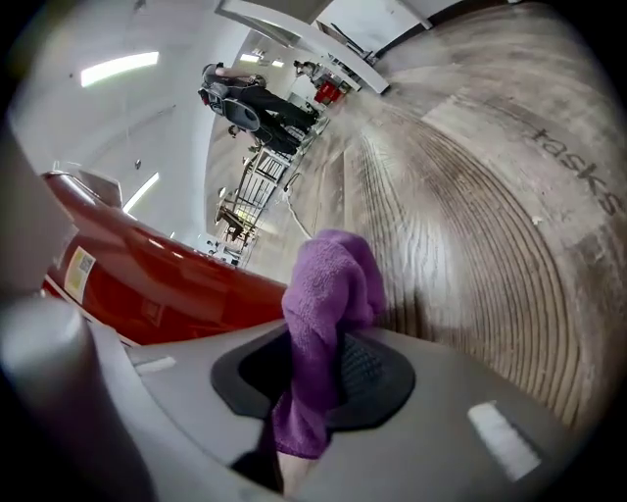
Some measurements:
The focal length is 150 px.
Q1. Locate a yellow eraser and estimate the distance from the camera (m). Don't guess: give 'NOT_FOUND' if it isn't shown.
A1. NOT_FOUND

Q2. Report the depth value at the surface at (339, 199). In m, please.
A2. 0.307

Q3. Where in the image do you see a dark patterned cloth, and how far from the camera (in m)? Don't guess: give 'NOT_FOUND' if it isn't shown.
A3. NOT_FOUND

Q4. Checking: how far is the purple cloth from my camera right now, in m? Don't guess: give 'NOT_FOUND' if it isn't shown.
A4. 0.078

